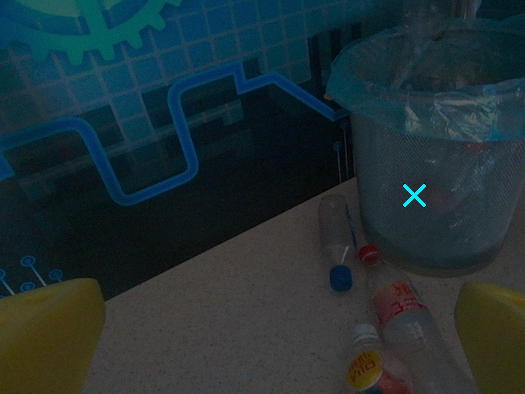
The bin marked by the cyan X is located 16 in from the end effector's fingertips.
